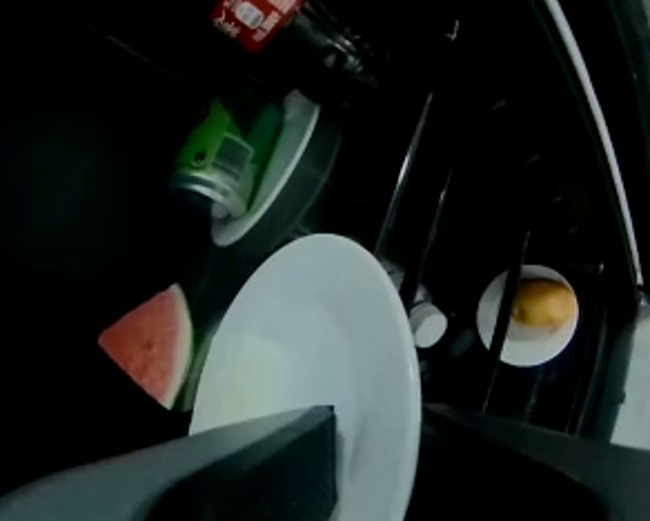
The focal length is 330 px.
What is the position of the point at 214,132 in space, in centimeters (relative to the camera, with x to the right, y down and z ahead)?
(-8.2, -9.3, 23.3)

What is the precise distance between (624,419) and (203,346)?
29.19 inches

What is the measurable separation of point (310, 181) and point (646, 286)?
0.608 metres

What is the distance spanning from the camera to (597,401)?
0.445 m

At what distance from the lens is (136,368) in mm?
241

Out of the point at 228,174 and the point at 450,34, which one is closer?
the point at 450,34

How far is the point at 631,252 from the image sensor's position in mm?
357

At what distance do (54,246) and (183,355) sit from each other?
0.457 feet

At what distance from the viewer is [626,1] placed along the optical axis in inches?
4.48

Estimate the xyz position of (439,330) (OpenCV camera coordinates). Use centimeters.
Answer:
(11.4, 7.2, 32.2)

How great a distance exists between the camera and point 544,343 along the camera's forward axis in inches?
15.83

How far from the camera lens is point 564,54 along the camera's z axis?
15.6cm

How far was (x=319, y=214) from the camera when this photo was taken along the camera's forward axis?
0.247 m

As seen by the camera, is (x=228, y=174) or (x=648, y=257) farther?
(x=648, y=257)

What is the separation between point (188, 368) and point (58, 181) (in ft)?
0.611

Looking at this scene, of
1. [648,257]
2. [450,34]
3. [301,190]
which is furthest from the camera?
[648,257]

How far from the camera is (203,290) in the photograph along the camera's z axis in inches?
11.08

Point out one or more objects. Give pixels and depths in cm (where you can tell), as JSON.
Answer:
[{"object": "white plate", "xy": [306, 372]}, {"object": "green can", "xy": [225, 154], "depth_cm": 23.3}, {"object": "bun", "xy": [539, 310], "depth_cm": 39.8}, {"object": "watermelon slice", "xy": [154, 343], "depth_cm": 25.2}]
